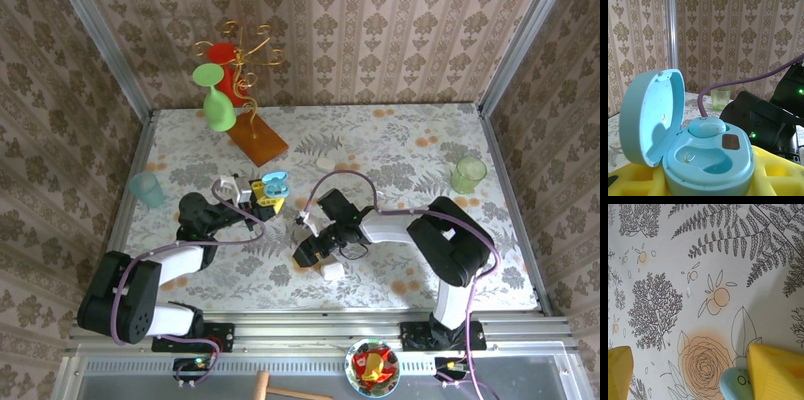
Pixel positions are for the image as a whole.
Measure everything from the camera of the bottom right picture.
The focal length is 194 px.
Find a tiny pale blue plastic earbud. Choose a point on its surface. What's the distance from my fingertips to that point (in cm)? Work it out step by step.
Where the fingertips would meet: at (690, 354), depth ≈ 9.3 cm
Tiny pale blue plastic earbud: at (735, 383), depth ≈ 9.3 cm
Forward = object depth - fingertip depth = 9.3 - 9.3 = 0.0 cm
Right of the fingertips ≈ 2.2 cm
Down from the fingertips ≈ 1.4 cm
Straight-line distance = sqrt(forward^2 + right^2 + down^2) = sqrt(0.0^2 + 2.2^2 + 1.4^2) = 2.6 cm
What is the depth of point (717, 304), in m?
0.11
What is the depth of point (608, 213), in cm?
20.8
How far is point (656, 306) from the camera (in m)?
0.15
